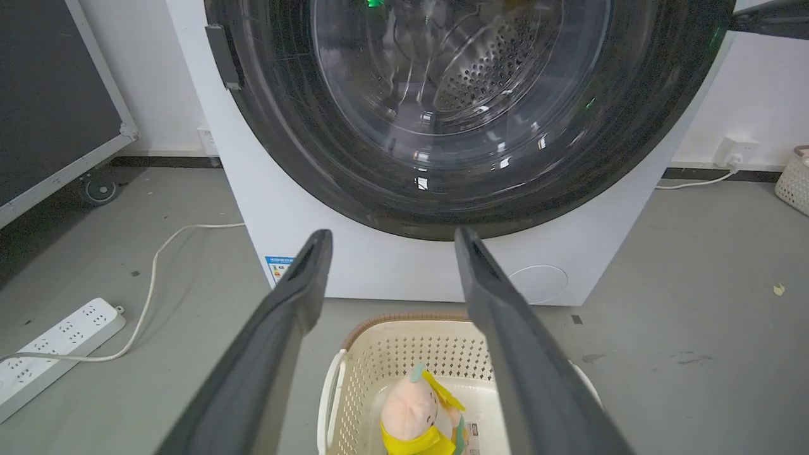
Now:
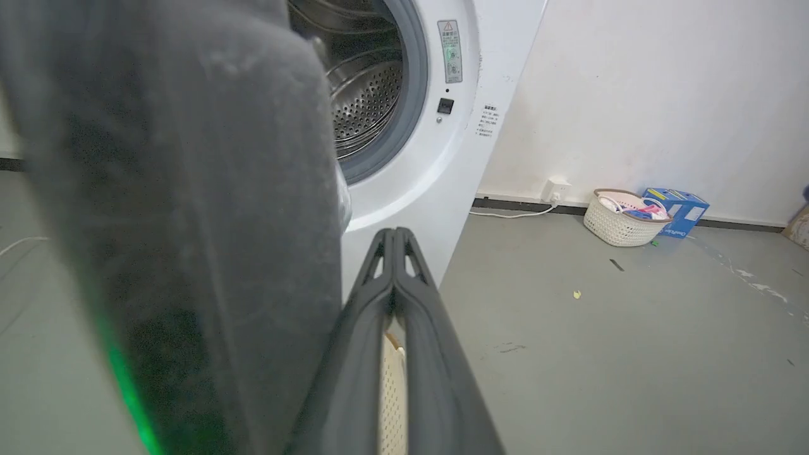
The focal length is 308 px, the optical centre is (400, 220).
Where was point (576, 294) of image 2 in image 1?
[778, 290]
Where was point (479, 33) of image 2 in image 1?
out of view
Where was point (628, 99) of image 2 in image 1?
out of view
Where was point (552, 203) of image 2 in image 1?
[731, 168]
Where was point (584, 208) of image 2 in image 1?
[776, 173]
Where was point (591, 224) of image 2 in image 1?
[789, 193]
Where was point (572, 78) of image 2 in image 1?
out of view
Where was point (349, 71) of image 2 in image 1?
[471, 29]
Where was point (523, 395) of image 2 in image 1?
[716, 423]
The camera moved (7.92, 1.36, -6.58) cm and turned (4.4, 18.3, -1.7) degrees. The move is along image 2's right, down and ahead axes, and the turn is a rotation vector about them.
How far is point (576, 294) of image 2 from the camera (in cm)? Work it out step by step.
Match in image 1: (778, 290)
Lens distortion: too large to triangulate
Depth by eye ≈ 92.8 cm
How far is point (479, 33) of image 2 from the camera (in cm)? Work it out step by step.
Match in image 1: out of view, so can't triangulate
Depth by eye ≈ 40.2 cm
